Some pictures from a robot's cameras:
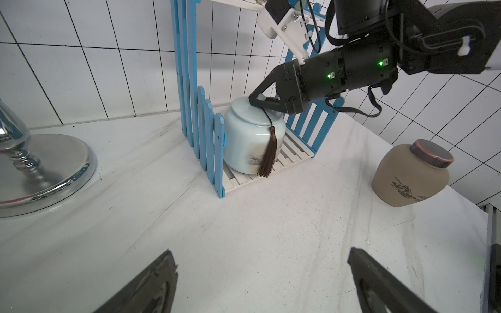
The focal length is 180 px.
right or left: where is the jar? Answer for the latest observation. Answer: right
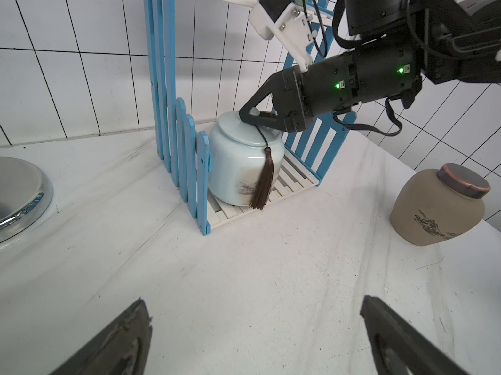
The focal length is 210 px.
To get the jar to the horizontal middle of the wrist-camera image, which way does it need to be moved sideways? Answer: left
